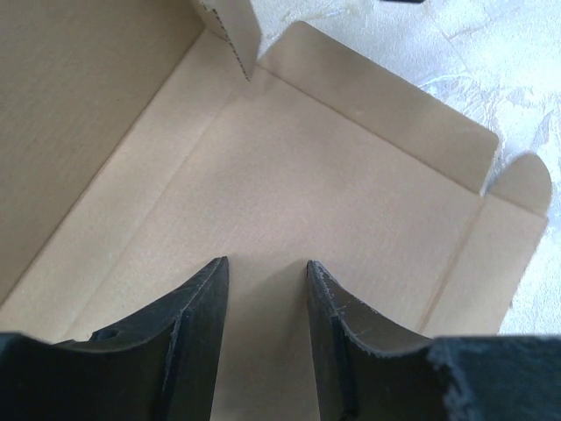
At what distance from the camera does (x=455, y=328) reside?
0.502 feet

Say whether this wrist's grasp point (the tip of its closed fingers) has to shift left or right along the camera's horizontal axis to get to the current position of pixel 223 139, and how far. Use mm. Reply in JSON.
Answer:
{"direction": "left", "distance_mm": 21}

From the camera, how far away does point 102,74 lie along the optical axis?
0.419 ft

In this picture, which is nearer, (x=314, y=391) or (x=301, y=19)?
(x=314, y=391)

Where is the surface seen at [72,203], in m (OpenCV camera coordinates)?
(-0.096, -0.004, 0.152)

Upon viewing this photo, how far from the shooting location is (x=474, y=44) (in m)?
0.180

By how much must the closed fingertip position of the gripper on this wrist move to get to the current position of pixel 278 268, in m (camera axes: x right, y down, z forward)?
(0.005, 0.000, 0.005)

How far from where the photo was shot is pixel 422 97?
0.556ft

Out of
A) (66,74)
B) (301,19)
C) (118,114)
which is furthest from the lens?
(301,19)

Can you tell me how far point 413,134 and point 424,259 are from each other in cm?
6.0

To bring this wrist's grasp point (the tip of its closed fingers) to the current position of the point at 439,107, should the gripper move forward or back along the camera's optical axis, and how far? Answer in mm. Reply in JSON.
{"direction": "forward", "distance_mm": 21}

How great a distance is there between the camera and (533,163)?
0.167 metres

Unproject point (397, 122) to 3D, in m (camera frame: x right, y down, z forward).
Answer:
(0.054, -0.044, 0.165)

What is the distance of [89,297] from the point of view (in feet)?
0.484

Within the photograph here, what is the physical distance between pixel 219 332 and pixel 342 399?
0.068 m

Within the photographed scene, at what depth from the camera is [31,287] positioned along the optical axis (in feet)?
0.480

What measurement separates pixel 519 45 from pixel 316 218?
0.147 meters

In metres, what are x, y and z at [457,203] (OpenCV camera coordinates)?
(0.081, -0.005, 0.162)

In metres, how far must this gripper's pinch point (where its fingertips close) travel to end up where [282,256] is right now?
0.010

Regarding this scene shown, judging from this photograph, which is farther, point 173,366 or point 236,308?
point 236,308

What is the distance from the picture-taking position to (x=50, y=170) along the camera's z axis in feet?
0.437

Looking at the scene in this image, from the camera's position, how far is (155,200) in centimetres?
15.5

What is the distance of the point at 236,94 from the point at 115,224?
0.270 feet

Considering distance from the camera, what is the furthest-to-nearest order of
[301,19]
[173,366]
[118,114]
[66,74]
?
[301,19], [118,114], [66,74], [173,366]

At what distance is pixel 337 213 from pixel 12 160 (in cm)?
12.7

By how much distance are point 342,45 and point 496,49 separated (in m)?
0.084

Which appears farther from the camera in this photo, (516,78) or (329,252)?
(516,78)
